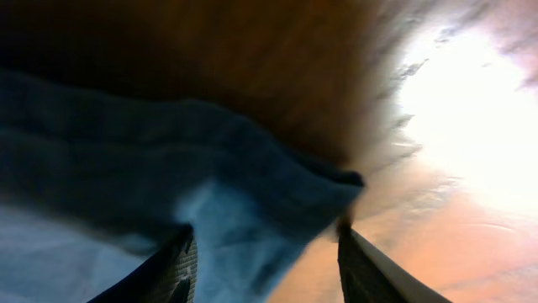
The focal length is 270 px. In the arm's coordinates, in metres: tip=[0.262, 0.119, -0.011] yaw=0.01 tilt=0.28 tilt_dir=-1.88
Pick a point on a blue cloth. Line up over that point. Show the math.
Blue cloth: at (122, 167)
Spot straight below the gripper: (266, 242)
Error right in the picture: about -0.045 m
Error up in the picture: about 0.030 m
Picture right, in the arm's axes = (cos(yaw), sin(yaw)) = (cos(0.01), sin(0.01)) = (1.000, 0.010)
Picture up, in the arm's axes = (-sin(yaw), cos(yaw)) = (-0.010, 1.000)
Move = error right * picture right + error up * picture up = -0.045 * (1.000, 0.010) + 0.030 * (-0.010, 1.000) = (-0.045, 0.030) m
Target = tip + move = (0.262, 0.119) + (-0.045, 0.030) = (0.217, 0.149) m
Length of the move = sqrt((-0.045)^2 + 0.030^2) = 0.054 m
Lined up before the move (within 0.02 m)? 0.054 >= 0.02, so no
